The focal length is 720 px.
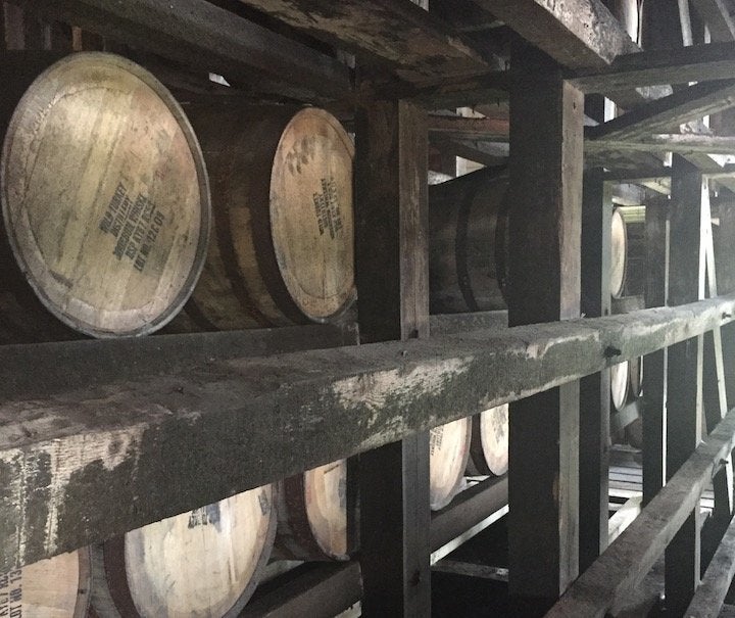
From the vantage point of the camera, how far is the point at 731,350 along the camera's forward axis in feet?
21.4

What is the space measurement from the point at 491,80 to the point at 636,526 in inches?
76.8

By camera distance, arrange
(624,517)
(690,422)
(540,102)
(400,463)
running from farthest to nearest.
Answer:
(624,517)
(690,422)
(400,463)
(540,102)

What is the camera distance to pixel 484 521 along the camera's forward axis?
4.86 m

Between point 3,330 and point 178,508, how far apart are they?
85 cm

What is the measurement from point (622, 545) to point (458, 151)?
2.43m

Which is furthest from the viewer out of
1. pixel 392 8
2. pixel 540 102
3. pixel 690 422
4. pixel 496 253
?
pixel 690 422

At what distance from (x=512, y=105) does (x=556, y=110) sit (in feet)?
0.48

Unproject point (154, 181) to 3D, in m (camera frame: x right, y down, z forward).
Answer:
(-0.54, -0.33, 1.83)

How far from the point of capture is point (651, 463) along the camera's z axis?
5293mm

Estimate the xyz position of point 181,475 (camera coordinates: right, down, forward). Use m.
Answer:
(-0.21, 0.19, 0.82)

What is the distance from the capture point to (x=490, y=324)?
3496mm

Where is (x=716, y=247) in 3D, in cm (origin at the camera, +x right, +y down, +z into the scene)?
(314, -55, 647)

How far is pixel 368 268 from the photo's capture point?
8.69ft

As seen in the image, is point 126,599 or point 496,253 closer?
point 126,599

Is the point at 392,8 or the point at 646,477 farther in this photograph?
the point at 646,477

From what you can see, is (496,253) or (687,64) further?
(496,253)

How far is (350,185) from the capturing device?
2.64 meters

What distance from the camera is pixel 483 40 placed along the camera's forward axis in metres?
2.41

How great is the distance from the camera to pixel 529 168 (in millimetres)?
2318

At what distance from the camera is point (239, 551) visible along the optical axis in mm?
2426

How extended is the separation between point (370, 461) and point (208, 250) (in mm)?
1071

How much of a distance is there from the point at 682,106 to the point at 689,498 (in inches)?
80.2
